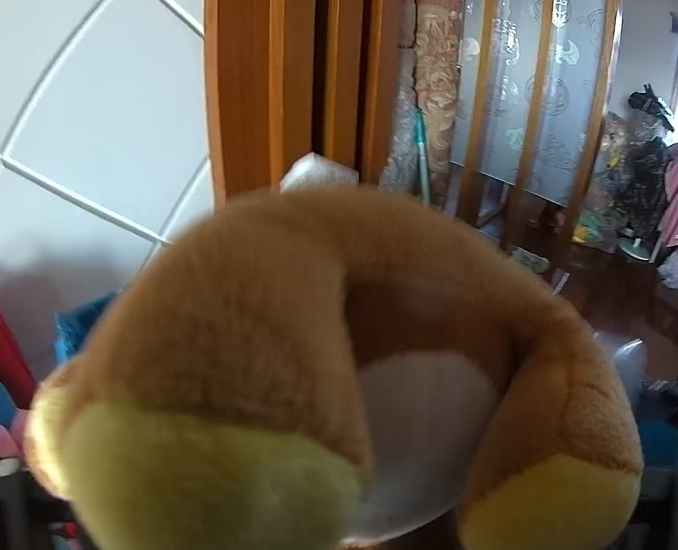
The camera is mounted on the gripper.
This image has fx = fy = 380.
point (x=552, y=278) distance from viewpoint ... 122 cm
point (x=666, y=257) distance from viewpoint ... 240 cm
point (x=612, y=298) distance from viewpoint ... 222 cm
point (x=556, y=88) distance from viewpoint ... 98 cm
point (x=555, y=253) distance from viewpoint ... 120 cm
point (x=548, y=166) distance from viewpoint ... 113 cm
